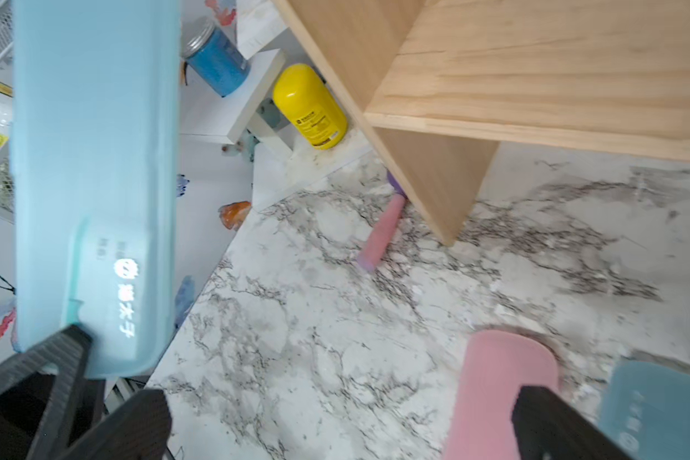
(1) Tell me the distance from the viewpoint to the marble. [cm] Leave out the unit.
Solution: 30.3
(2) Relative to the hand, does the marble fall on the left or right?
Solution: right
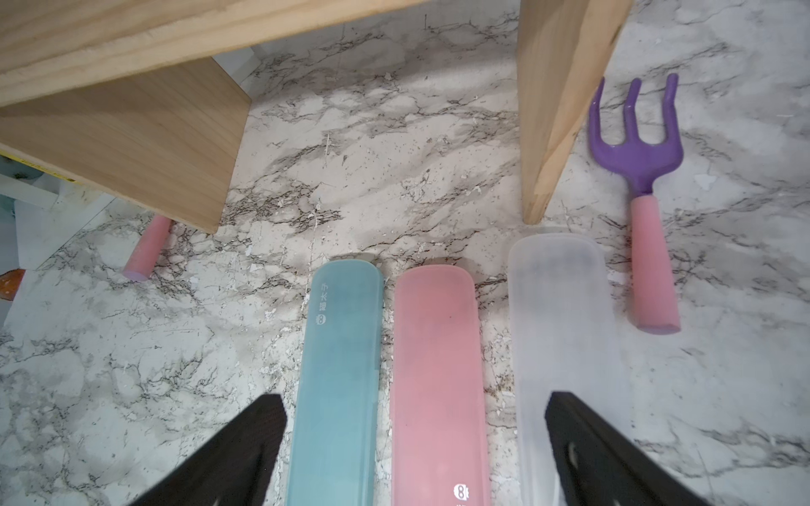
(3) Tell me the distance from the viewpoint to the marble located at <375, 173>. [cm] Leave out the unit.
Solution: 33.0
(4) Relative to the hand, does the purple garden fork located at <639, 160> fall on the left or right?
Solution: right
